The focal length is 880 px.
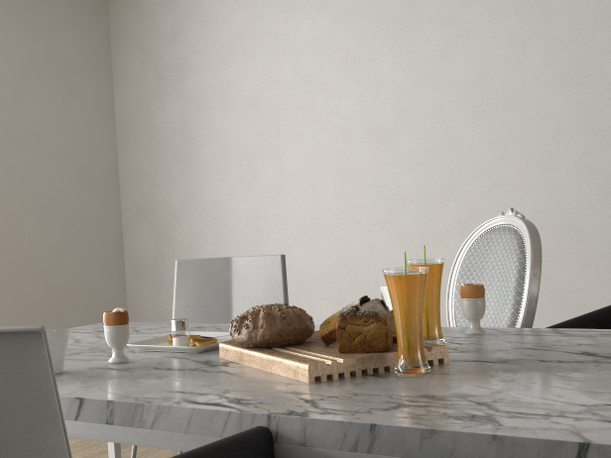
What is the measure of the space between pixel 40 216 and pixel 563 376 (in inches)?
161

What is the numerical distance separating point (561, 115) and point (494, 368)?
2847 millimetres

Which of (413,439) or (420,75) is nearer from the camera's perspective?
(413,439)

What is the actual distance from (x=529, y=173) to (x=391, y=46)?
949mm

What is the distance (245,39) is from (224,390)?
150 inches

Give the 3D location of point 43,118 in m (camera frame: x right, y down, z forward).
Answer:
(-1.52, -0.64, 4.97)

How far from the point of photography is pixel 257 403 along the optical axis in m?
1.22

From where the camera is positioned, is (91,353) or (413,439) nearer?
(413,439)

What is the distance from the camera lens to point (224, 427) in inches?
46.9

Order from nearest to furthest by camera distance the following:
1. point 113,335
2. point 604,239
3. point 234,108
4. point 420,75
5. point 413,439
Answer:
point 413,439 → point 113,335 → point 604,239 → point 420,75 → point 234,108

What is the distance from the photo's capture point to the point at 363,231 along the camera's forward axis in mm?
4576

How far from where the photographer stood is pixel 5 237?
185 inches

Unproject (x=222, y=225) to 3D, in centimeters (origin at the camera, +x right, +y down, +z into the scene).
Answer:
(-48, -2, 506)

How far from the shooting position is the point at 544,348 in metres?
1.58

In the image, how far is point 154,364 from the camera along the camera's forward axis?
5.38ft

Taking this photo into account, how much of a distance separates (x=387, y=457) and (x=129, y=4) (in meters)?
4.78

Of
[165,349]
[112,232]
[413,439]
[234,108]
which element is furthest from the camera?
[112,232]

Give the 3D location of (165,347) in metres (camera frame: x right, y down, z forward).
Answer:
(-0.29, 0.24, 1.79)

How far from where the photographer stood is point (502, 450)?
3.24ft

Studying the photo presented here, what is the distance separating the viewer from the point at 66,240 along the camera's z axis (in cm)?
508

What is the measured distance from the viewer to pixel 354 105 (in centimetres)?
457

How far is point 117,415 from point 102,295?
4126 millimetres

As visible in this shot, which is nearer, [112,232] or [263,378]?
[263,378]
